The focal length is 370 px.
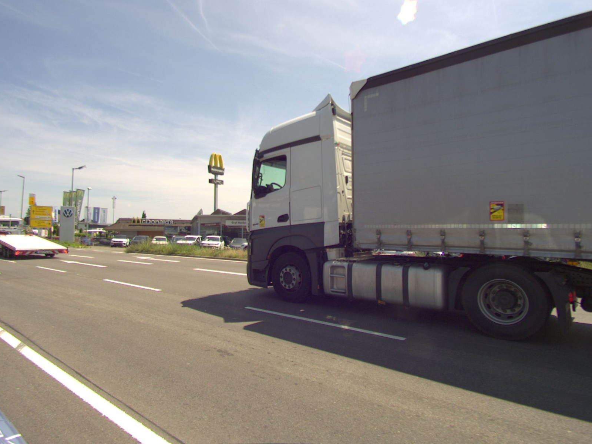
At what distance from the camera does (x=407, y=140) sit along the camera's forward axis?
8377mm

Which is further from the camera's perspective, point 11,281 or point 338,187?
point 11,281

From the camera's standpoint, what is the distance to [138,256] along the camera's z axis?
20270 millimetres

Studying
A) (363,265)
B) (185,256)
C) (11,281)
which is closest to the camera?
(363,265)

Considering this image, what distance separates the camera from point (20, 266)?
14.3m

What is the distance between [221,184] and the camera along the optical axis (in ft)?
184

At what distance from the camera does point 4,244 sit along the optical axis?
59.3 ft

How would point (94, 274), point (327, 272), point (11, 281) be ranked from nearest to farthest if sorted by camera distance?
point (327, 272), point (11, 281), point (94, 274)

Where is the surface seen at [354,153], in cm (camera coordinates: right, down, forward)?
(100, -115, 645)

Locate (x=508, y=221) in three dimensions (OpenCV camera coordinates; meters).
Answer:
(2.77, -0.01, 4.98)

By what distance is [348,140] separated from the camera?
6534mm

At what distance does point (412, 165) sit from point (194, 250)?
14664 mm

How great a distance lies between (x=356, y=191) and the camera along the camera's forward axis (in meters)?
6.38

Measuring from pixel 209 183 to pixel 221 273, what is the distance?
1746 inches

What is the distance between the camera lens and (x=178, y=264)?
15452mm

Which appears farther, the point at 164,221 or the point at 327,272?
the point at 164,221

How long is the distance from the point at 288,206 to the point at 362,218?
1654mm

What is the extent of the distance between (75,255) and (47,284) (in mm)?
13986

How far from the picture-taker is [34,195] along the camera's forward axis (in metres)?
40.9

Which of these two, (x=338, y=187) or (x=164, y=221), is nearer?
(x=338, y=187)

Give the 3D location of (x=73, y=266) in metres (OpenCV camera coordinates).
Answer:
(-8.91, 1.73, 14.33)

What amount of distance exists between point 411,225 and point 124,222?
57.3m

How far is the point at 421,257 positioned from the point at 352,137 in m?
2.70
